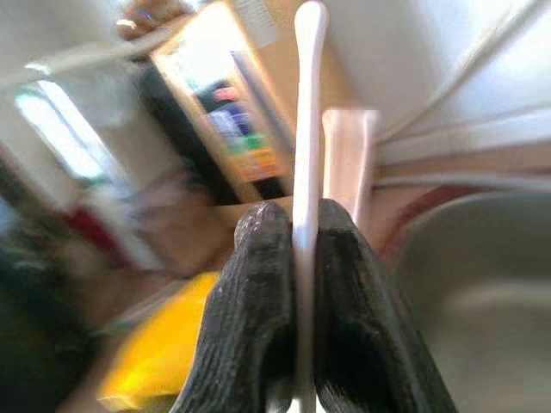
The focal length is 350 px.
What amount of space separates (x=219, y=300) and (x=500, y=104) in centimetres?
44.8

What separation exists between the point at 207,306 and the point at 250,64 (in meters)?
0.342

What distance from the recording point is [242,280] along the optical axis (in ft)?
0.203

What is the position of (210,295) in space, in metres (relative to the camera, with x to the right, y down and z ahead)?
(-0.012, 0.017, 0.064)

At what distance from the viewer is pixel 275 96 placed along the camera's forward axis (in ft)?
1.223

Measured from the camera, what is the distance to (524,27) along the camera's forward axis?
0.342m

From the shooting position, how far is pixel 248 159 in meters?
0.448

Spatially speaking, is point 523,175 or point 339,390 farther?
point 523,175

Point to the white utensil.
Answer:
[308,102]

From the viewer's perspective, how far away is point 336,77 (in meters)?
0.464

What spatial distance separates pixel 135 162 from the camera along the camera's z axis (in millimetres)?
508

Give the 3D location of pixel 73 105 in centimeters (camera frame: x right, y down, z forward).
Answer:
(-27.3, -13.0, 46.9)

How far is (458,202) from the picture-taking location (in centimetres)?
38.8

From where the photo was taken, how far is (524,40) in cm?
34.8

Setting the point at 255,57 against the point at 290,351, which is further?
the point at 255,57

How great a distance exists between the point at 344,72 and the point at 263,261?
0.475 m

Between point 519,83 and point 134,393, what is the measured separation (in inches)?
19.17
